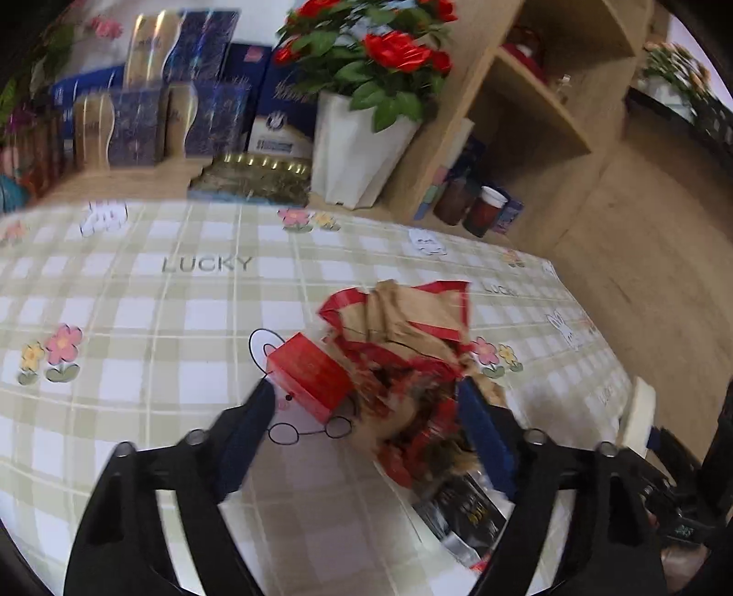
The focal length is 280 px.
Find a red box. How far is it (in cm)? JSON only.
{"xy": [316, 381], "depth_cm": 17.5}
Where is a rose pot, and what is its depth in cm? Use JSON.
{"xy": [355, 160], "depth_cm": 39.6}
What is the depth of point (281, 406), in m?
0.18
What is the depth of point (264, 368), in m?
0.19
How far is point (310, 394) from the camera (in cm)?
16.8
